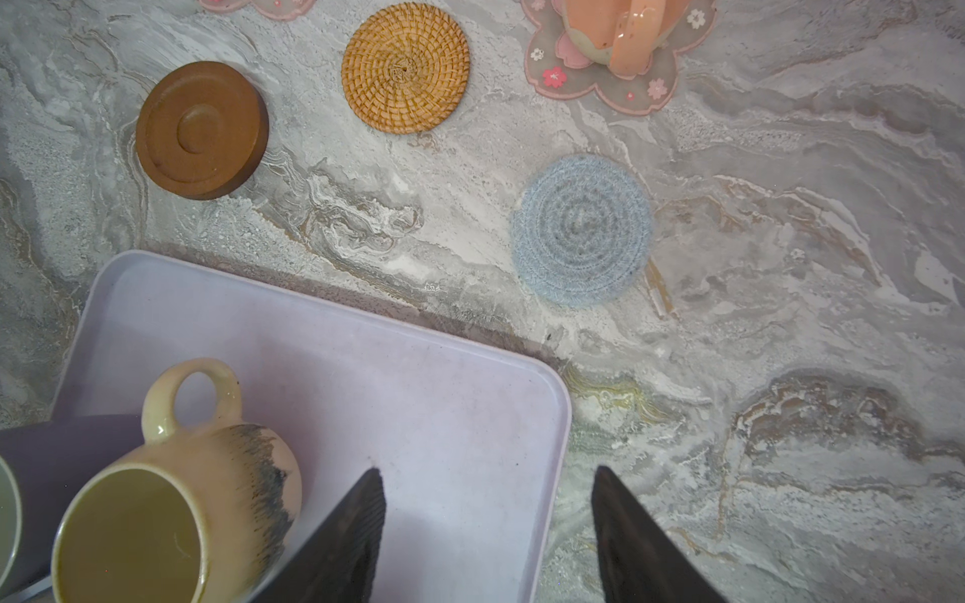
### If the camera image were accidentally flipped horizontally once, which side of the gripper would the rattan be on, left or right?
Right.

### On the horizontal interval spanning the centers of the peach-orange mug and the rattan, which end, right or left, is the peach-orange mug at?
Right.

